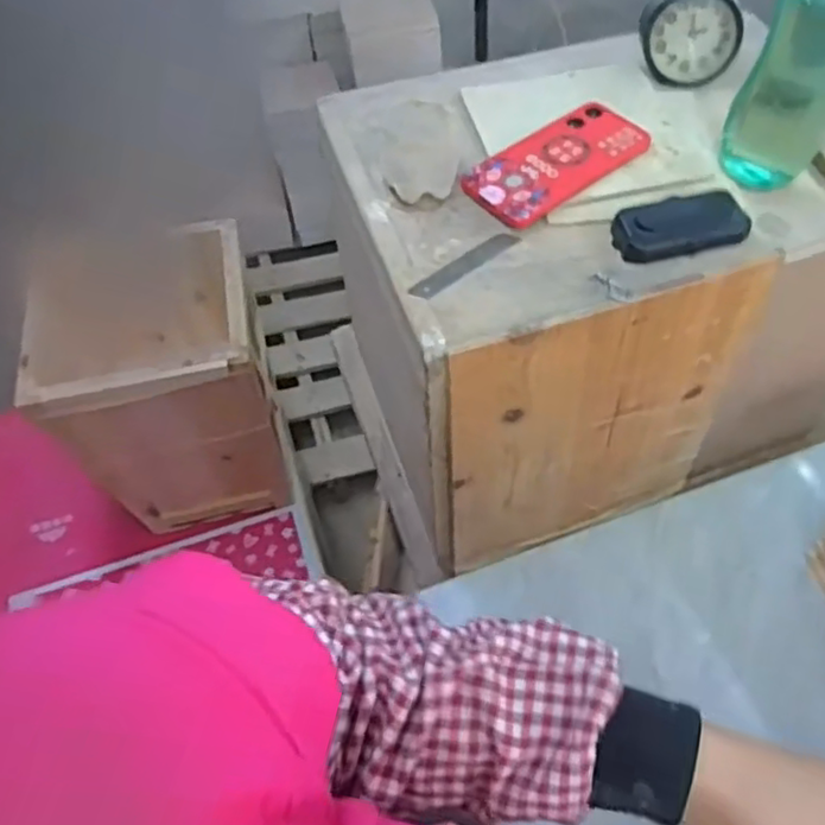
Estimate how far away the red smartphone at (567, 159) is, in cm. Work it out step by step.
Opposite edges: (485, 210), (625, 117)
Actual size parallel to the image plane ≈ 14.5 cm
Size in the image = √((625 − 485)² + (210 − 117)²) = 168 px
Focal length ≈ 760 px
Distance = focal length × actual size / size in the image = 760 × 14.5 / 168 = 65.6 cm
